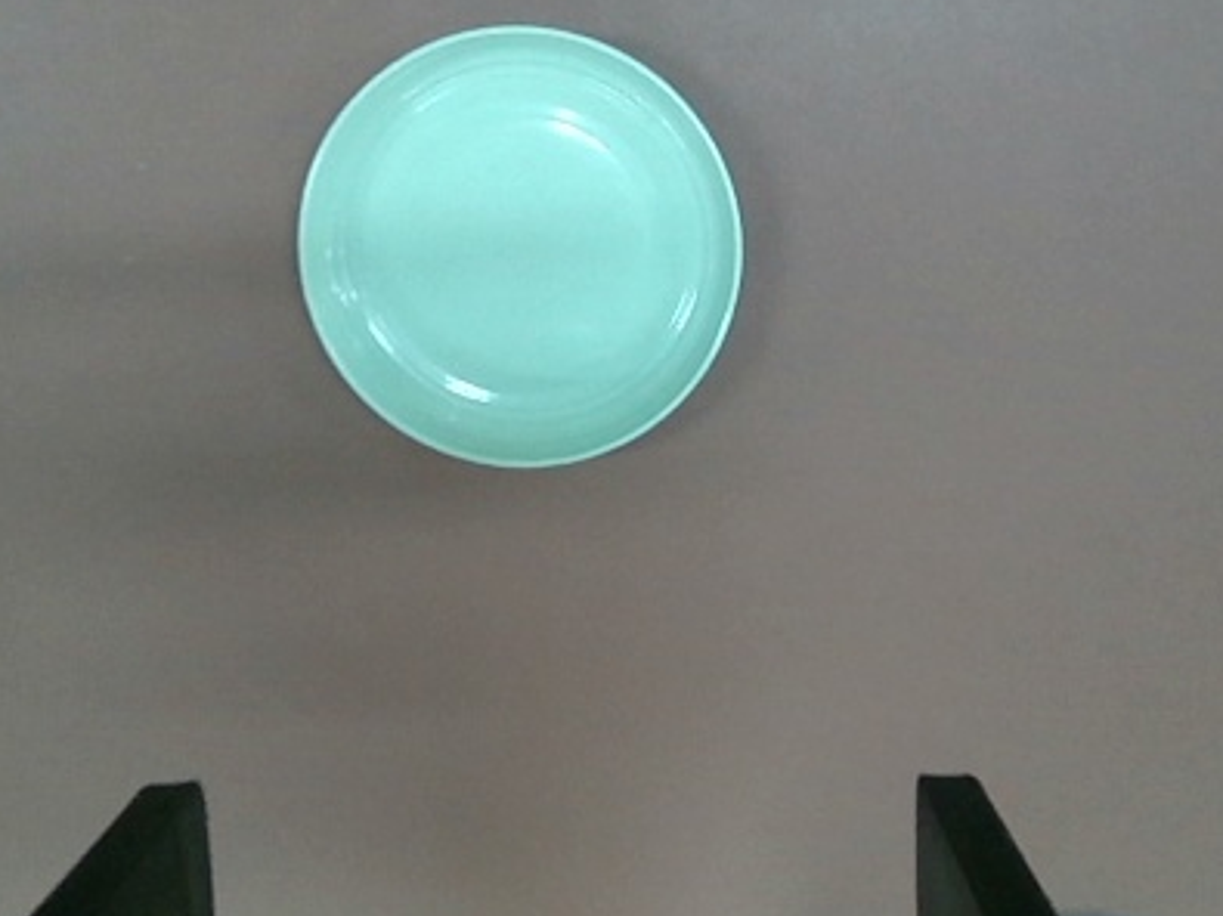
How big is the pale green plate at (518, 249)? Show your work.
Physical size ≈ 19.9 cm
Edge pixels: (298, 247), (744, 247)
Size in the image = 744 - 298 = 446 px
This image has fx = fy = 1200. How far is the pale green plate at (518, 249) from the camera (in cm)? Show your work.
Distance from the camera = focal length × physical size / size in the image = 1200 × 19.9 / 446 = 53.5 cm
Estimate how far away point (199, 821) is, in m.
0.152
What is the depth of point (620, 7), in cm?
53.3
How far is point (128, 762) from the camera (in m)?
0.627
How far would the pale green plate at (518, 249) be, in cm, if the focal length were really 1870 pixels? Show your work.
Distance from the camera = focal length × physical size / size in the image = 1870 × 19.9 / 446 = 83.4 cm
